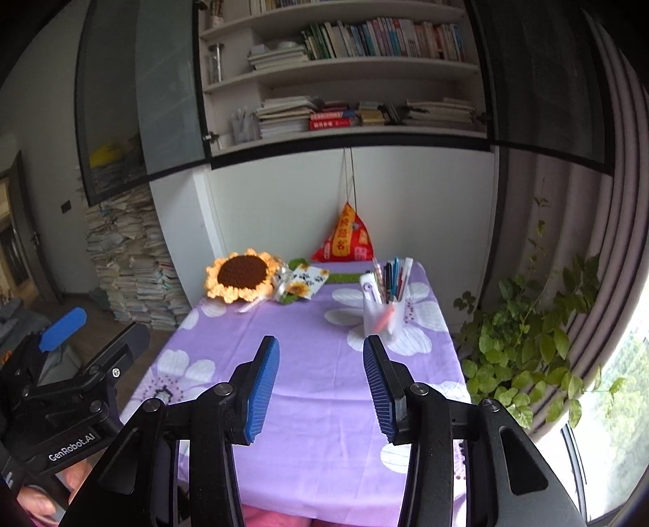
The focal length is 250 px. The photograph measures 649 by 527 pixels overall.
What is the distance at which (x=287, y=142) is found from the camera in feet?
2.447

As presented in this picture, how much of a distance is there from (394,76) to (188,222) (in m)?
1.030

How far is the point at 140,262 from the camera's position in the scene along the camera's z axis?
108.7 cm

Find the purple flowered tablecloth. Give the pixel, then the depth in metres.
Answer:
(316, 365), 0.405 metres

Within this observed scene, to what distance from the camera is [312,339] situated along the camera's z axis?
462mm

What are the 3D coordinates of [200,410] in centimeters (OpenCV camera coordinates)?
(-3.8, 4.2, 6.3)

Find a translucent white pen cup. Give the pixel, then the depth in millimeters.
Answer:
[383,320], 398 millimeters

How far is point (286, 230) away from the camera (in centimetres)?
88.8

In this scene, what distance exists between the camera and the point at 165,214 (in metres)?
0.828

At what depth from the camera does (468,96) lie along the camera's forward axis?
665 millimetres

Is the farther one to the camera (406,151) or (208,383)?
(406,151)

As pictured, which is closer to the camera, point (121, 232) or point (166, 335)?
point (121, 232)

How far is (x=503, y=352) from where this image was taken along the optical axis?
0.499 m

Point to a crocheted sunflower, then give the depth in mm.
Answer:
[241, 276], 576 mm

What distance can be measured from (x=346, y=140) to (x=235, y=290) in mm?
575

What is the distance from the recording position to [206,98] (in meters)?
0.677

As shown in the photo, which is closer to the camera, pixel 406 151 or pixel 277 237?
pixel 406 151

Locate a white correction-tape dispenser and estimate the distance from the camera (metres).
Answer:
(370, 287), 0.389 metres

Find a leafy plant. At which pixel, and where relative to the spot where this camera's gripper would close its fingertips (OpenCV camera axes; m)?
[527,345], offset (0.536, 0.142, 0.345)

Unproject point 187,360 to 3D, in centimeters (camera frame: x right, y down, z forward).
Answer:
(-26.9, 16.6, 42.9)

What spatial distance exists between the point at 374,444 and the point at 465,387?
0.552ft

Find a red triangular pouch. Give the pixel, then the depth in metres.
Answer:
(345,239), 0.741 metres

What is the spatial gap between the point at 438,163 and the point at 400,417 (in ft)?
2.774
